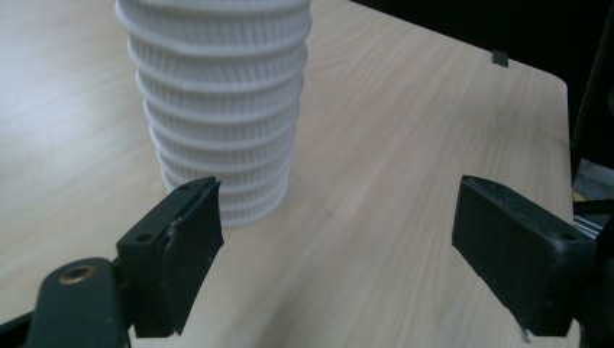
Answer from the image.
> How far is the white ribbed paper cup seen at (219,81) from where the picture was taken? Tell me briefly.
Looks like 11.8 centimeters.
